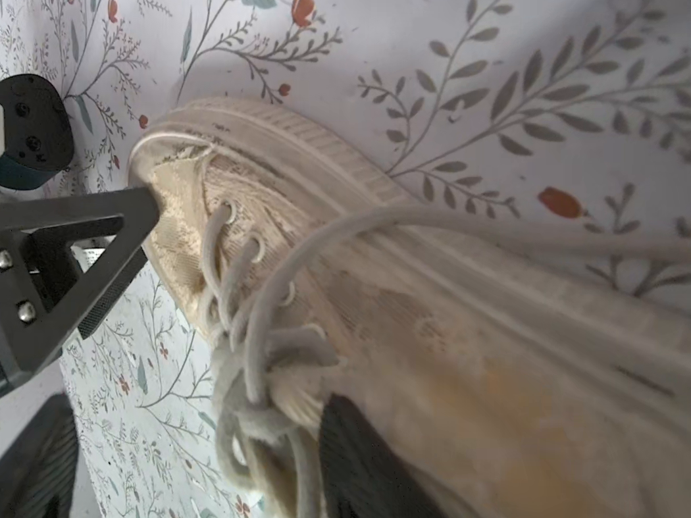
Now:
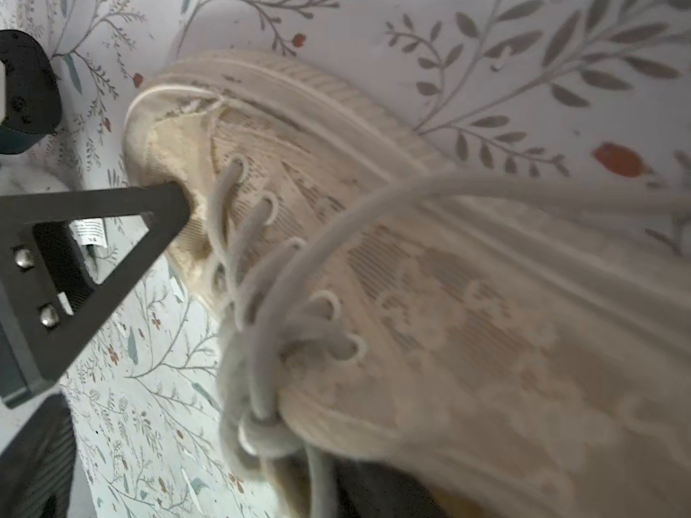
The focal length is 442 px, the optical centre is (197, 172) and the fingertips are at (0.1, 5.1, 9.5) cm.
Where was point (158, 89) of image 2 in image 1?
[157, 135]
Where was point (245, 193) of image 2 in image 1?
[234, 234]
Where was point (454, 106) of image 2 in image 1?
[419, 152]
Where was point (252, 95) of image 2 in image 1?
[238, 143]
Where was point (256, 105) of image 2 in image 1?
[242, 153]
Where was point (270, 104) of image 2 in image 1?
[254, 152]
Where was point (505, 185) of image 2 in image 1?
[461, 222]
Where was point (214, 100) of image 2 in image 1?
[205, 147]
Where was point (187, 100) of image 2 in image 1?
[182, 146]
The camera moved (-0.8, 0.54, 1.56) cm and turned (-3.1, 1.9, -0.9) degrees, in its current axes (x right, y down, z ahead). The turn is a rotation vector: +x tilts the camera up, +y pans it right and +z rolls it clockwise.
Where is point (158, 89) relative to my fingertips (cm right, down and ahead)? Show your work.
In image 1: (157, 135)
Lens distortion: small, but non-square pixels can throw off triangulation
Estimated depth ≈ 16.9 cm
Right of the camera ≈ -1.5 cm
Down from the camera ≈ -3.0 cm
From the fingertips = (right, down, depth) - fingertips = (-1.5, -3.0, 16.9) - (0.1, 5.1, 9.5) = (-1.6, -8.1, 7.4) cm
Is that point where the fingertips would close? no
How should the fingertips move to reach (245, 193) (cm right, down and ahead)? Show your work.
In image 1: (234, 234)
Lens distortion: small
Corrected for the turn = (234, 234) rotated by (3.1, -1.9, 0.9) degrees = (218, 210)
Disparity in x = 218 - 245 = -27 px
Pixels from centre = 218 - 197 = 21 px
Depth = (focal length × move right - pixels from centre × move ahead) / disparity = (442 × (-0.8) - 21 × 1.56) / (-27) = (-353.6 - 32.76) / (-27) = -386.36 / (-27) = 14.3 cm
Right of the camera = (x - centre x) × depth / focal length = (245 - 197) × 14.3 / 442 = 1.6 cm
Down from the camera = (y - centre y) × depth / focal length = (193 - 172) × 14.3 / 442 = 0.7 cm
From the fingertips = (right, down, depth) - fingertips = (1.6, 0.7, 14.3) - (0.1, 5.1, 9.5) = (1.5, -4.4, 4.8) cm
Is that point where the fingertips would close? no
